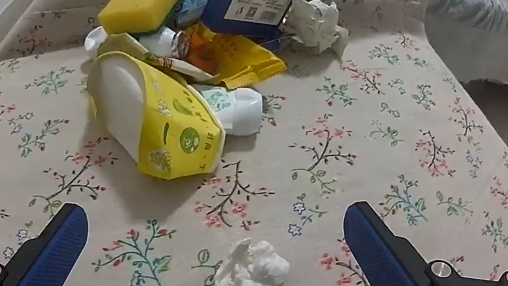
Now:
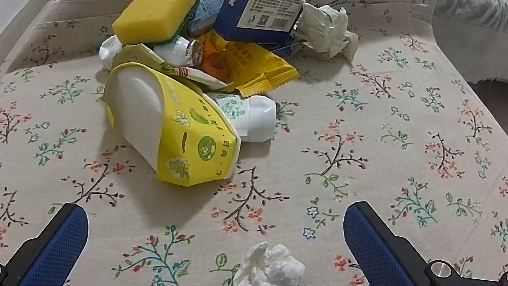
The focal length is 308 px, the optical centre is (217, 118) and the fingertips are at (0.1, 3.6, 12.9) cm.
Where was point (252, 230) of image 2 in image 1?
[235, 226]
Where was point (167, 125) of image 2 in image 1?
[149, 116]
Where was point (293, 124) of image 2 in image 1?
[280, 118]
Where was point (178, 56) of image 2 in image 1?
[164, 47]
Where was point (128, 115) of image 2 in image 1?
[111, 105]
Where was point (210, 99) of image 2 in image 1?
[195, 91]
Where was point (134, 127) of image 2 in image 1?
[116, 118]
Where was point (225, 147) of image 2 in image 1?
[209, 139]
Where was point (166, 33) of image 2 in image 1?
[152, 23]
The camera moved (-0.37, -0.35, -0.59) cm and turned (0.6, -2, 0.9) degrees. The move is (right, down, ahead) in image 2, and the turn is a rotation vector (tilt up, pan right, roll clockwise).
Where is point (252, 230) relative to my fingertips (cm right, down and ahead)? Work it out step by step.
In image 1: (235, 226)
Lens distortion: small
Without the rotation = (235, 226) rotated by (-0.6, 2, -0.9) degrees = (248, 230)
Shift in x = 248 − 252 = -4 px, too small to triangulate
Depth ≈ 20.0 cm
Right of the camera ≈ 2.4 cm
Down from the camera ≈ 7.7 cm
From the fingertips = (right, down, depth) − fingertips = (2.4, 7.7, 20.0) − (0.1, 3.6, 12.9) = (2.3, 4.1, 7.1) cm
Between the fingers? no
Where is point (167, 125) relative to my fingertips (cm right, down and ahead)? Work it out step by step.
In image 1: (149, 116)
Lens distortion: small
Without the rotation = (149, 116) rotated by (-0.6, 2, -0.9) degrees = (160, 120)
Shift in x = 160 − 167 = -7 px, too small to triangulate
Depth ≈ 18.4 cm
Right of the camera = (x − centre x) × depth ÷ focal length = (167 − 217) × 18.4 ÷ 308 = -3.0 cm
Down from the camera = (y − centre y) × depth ÷ focal length = (125 − 118) × 18.4 ÷ 308 = 0.4 cm
From the fingertips = (right, down, depth) − fingertips = (-3.0, 0.4, 18.4) − (0.1, 3.6, 12.9) = (-3.1, -3.2, 5.5) cm
Between the fingers? no
